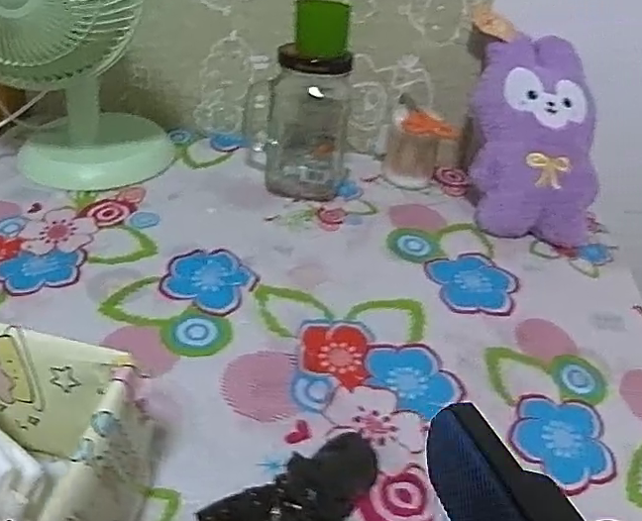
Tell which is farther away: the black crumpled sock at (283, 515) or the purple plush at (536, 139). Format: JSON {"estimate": "purple plush"}
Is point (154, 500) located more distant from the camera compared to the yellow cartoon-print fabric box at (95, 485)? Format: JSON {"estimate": true}
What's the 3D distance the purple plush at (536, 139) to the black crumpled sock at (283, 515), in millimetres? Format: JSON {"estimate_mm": 436}
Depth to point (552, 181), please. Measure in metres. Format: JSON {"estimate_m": 0.557}
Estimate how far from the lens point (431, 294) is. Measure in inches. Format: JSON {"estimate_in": 19.2}
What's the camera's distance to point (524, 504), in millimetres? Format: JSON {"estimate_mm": 87}
